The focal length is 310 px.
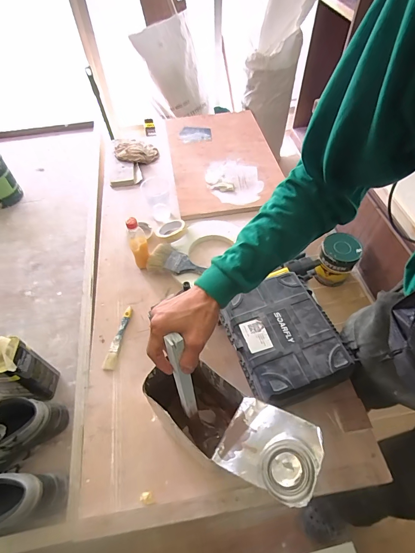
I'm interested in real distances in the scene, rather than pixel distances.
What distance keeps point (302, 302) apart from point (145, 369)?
0.408m

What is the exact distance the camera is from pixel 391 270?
1.371 meters

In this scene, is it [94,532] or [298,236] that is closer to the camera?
[298,236]

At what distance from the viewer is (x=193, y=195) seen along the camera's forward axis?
110.0 centimetres

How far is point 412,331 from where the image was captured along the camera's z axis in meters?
0.447

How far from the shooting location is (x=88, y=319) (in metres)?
0.982

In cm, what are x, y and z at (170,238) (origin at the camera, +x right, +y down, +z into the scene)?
(-11.4, -11.5, 94.4)

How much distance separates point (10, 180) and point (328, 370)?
56.60 inches

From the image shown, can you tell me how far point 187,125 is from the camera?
1.364m

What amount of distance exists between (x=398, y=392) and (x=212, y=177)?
2.773 feet

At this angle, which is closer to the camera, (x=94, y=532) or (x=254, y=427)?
(x=254, y=427)

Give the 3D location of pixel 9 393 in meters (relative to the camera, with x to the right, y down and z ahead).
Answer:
(-0.532, 0.316, 0.827)

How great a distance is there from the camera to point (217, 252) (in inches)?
38.31

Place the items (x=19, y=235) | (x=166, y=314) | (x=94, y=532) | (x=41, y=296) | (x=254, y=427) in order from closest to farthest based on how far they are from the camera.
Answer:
(x=166, y=314) < (x=254, y=427) < (x=94, y=532) < (x=41, y=296) < (x=19, y=235)

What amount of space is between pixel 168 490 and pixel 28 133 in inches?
71.74

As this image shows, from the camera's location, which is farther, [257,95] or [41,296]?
[257,95]

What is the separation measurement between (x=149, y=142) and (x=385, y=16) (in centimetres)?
121.5

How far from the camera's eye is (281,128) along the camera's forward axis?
1.976 metres

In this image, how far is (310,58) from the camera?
197.9cm

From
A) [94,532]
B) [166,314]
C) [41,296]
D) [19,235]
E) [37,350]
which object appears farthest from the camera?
[19,235]

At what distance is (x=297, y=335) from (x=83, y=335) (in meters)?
0.651

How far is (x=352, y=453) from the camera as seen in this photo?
0.627 meters

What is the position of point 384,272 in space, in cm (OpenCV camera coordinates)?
(79.8, -1.6, 138.4)
